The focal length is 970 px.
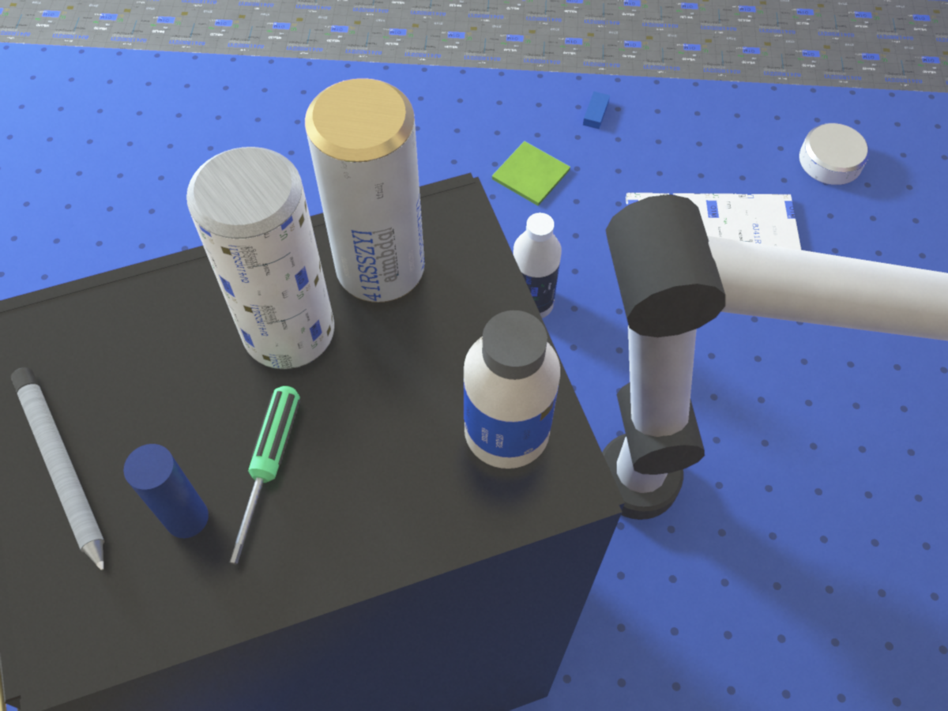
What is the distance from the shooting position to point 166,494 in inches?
17.97

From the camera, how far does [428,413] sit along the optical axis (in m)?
0.54

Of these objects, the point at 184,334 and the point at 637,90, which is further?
the point at 637,90

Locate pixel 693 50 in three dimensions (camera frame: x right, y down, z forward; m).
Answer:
(0.556, -0.775, 2.473)

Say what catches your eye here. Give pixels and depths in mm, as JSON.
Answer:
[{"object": "can", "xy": [369, 186], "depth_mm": 479}]

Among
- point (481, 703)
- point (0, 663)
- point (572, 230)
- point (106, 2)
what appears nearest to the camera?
point (0, 663)

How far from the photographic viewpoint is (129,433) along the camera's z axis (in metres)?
0.54

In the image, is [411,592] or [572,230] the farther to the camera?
[572,230]

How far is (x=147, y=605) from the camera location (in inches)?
19.26

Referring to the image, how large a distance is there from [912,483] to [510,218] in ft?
1.92

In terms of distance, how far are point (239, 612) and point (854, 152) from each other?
110.0 centimetres

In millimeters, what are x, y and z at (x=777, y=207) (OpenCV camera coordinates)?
(400, -195, 1285)

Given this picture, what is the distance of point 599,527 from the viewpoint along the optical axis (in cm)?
52.4

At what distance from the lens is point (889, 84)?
2421mm

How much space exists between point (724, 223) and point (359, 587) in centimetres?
91.5

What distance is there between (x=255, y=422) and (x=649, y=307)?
0.30 meters

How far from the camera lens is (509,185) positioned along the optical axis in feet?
4.28

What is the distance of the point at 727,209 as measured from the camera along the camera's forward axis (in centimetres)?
128.3
